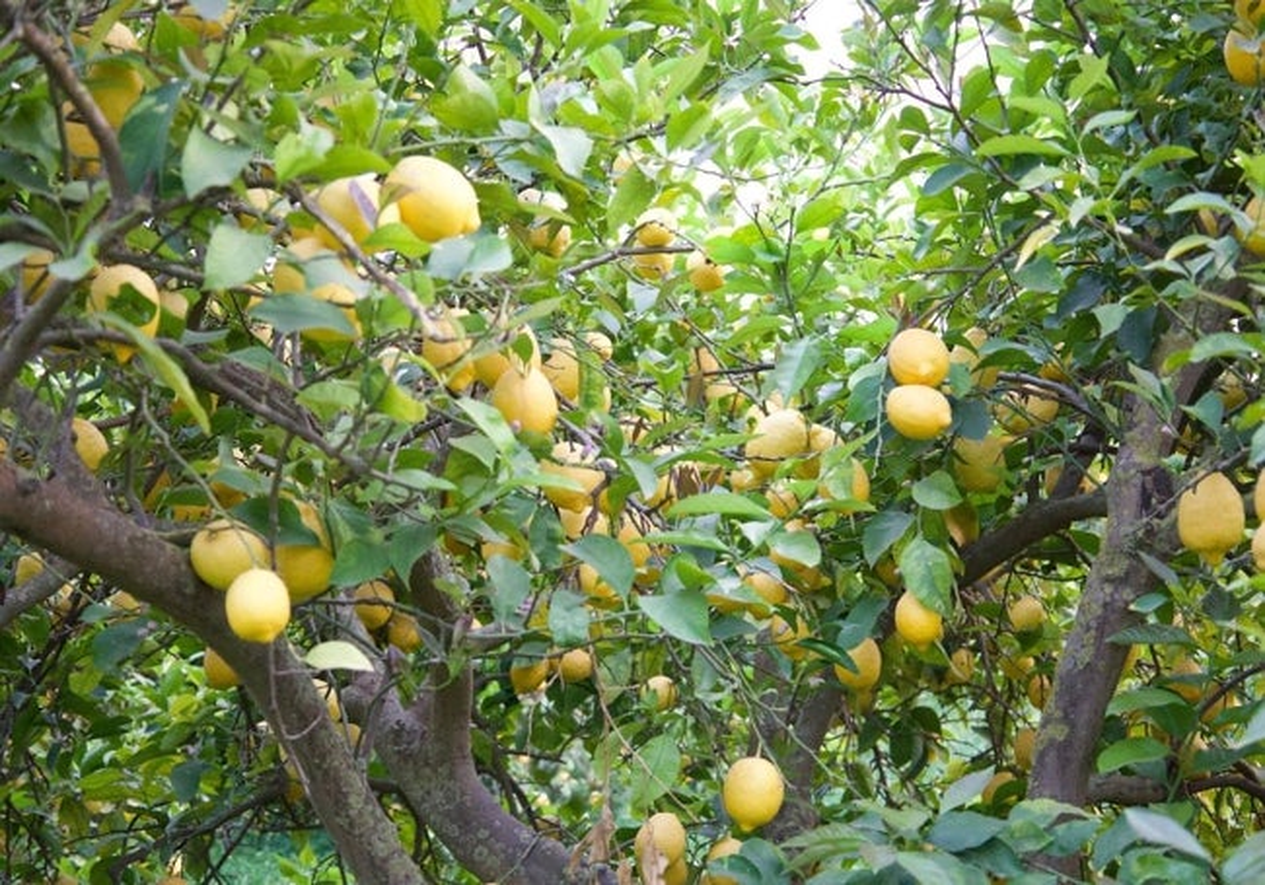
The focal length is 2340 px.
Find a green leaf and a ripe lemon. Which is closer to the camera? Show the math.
Green leaf: pixel (160, 366), depth ≈ 153.4 cm
Ripe lemon: pixel (306, 559), depth ≈ 194.0 cm
Depths: 153.4 < 194.0
Closer to the camera: green leaf
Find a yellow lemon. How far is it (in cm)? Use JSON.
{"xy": [433, 199], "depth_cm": 172.6}
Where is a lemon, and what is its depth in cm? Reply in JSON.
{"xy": [111, 294], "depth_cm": 173.1}
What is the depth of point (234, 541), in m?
1.886
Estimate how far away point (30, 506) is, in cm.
184.4
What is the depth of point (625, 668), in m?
2.453
